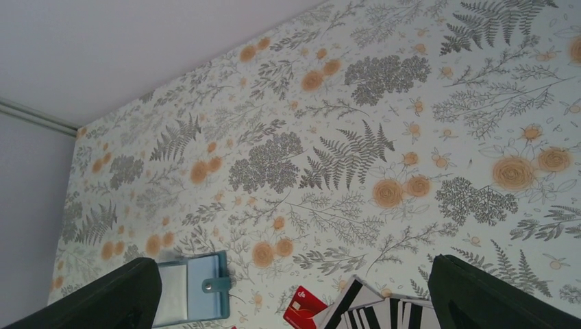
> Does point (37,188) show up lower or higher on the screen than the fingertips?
higher
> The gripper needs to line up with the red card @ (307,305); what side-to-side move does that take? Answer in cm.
right by 1.5 cm
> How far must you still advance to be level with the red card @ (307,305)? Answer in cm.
21.9 cm
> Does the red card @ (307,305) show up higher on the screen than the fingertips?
no
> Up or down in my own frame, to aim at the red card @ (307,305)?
down
